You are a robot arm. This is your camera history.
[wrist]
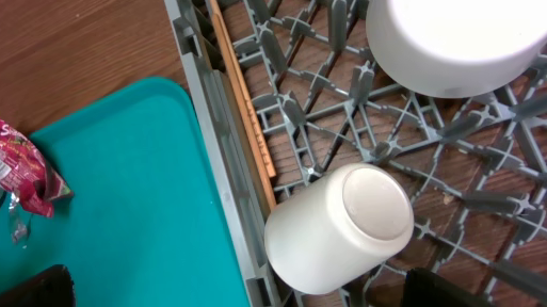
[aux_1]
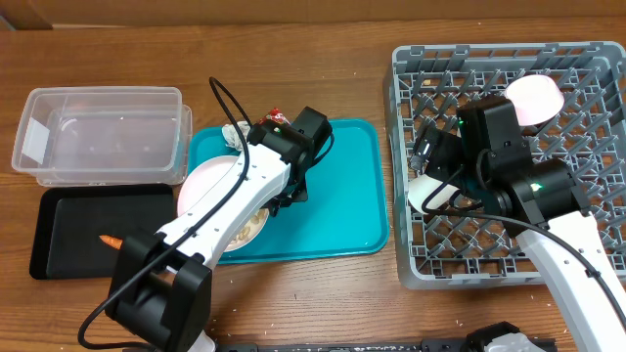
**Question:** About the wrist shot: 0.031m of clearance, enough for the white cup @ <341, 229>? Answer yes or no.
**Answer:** no

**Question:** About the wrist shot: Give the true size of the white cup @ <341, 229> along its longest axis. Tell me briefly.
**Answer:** 0.093m or so.

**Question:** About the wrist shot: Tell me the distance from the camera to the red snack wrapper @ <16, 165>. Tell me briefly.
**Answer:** Approximately 0.377m.

